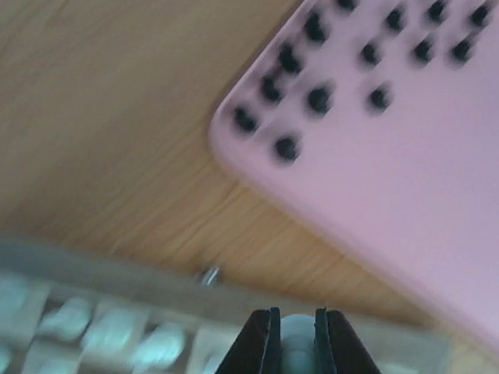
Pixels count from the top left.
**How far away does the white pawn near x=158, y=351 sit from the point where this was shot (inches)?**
Around 9.7 inches.

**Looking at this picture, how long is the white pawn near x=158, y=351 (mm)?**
Probably 34 millimetres.

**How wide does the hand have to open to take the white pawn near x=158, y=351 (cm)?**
I'd put it at 2.1 centimetres.

